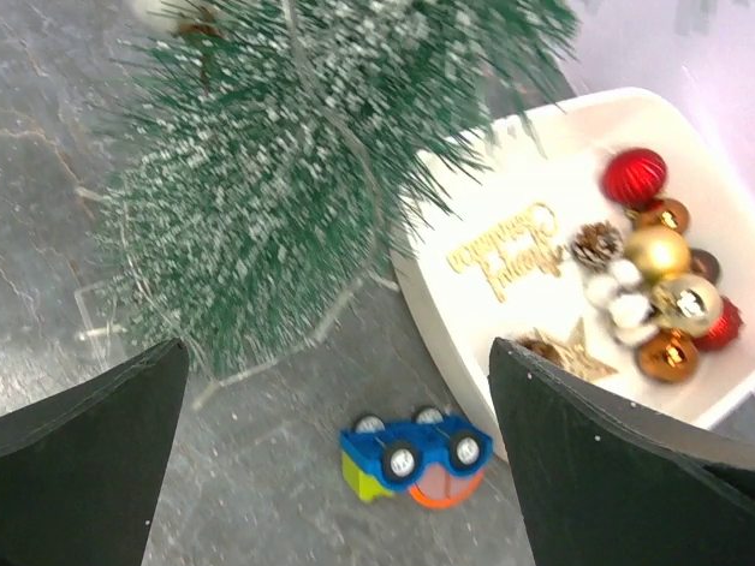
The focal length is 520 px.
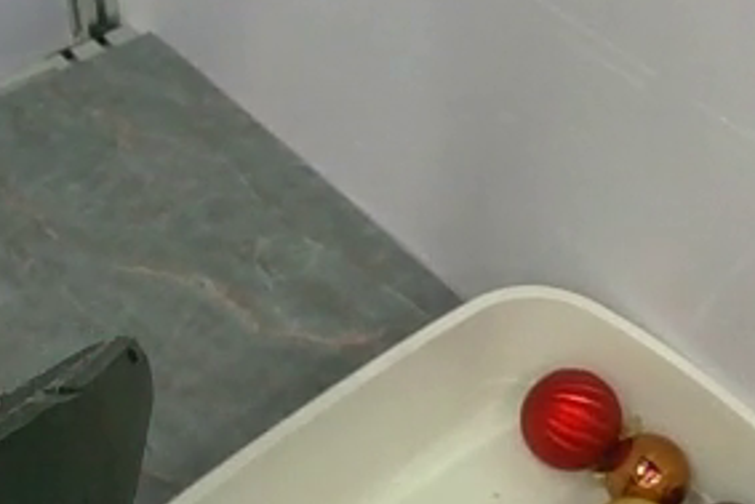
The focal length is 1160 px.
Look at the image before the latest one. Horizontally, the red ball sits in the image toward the right.
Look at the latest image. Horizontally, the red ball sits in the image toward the right.
